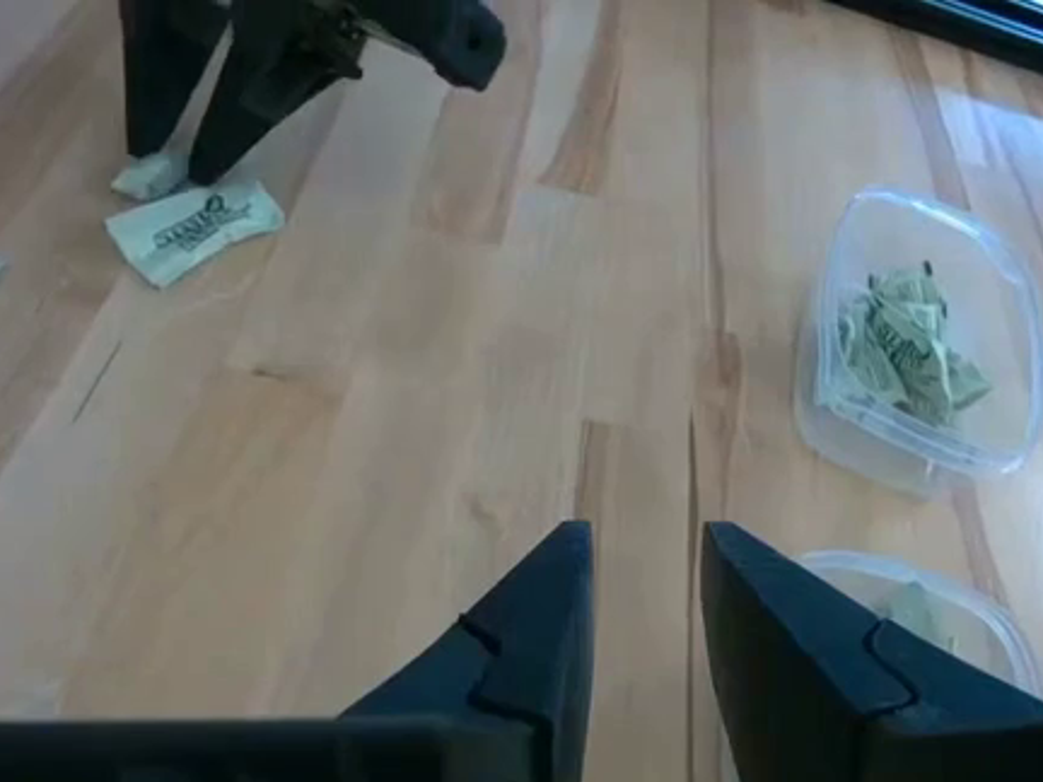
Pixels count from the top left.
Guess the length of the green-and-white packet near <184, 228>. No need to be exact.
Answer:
6 centimeters.
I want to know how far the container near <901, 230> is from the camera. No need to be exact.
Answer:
36 centimeters.
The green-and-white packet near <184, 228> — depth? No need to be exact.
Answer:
29 centimeters.
